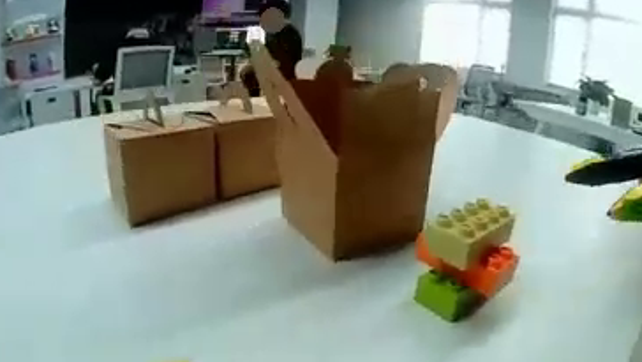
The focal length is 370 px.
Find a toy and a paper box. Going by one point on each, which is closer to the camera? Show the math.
Toy: pixel (462, 233), depth ≈ 21.0 cm
Paper box: pixel (161, 163), depth ≈ 31.2 cm
Comparison: 21.0 < 31.2
Answer: toy
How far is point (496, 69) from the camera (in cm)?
456.3
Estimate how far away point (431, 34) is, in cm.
519.4
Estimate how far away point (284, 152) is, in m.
0.325
